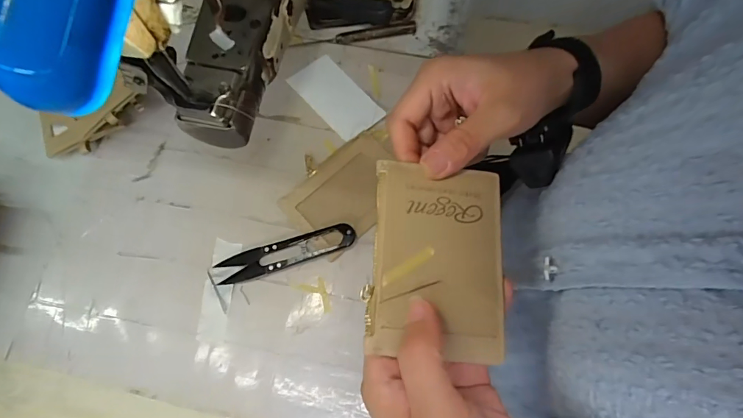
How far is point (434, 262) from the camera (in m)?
0.226
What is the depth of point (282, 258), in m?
0.352
